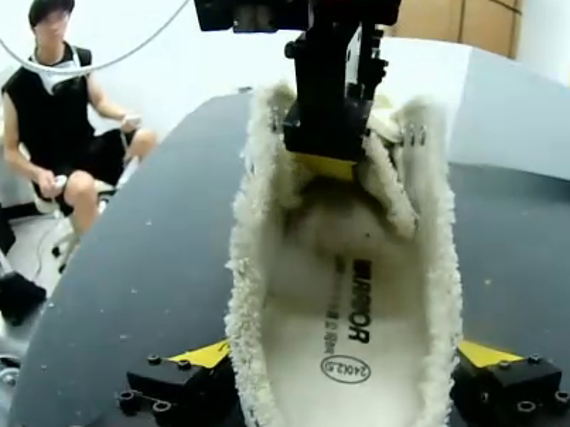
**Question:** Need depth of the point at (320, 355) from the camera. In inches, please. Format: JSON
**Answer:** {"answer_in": 3.8}

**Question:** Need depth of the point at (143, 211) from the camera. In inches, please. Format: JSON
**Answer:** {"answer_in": 9.1}

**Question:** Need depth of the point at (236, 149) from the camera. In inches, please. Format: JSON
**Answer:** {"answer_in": 13.1}

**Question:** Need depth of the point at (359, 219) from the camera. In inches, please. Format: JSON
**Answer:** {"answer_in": 5.3}

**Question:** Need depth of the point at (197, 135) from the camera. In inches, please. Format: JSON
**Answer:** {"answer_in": 15.4}

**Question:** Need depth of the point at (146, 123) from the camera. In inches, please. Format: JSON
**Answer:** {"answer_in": 60.1}

